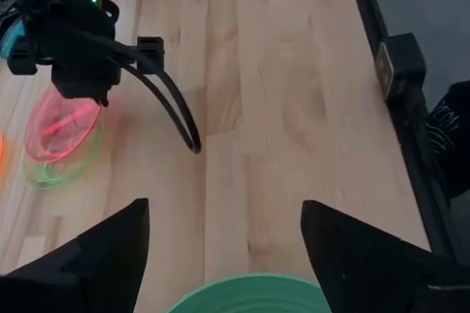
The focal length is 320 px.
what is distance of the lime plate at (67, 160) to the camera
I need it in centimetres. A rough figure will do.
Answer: 46cm.
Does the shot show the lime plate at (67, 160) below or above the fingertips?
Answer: Above.
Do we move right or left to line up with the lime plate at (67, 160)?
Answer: Left.
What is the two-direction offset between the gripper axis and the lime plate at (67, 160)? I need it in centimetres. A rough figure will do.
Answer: 21cm to the left; 10cm down.
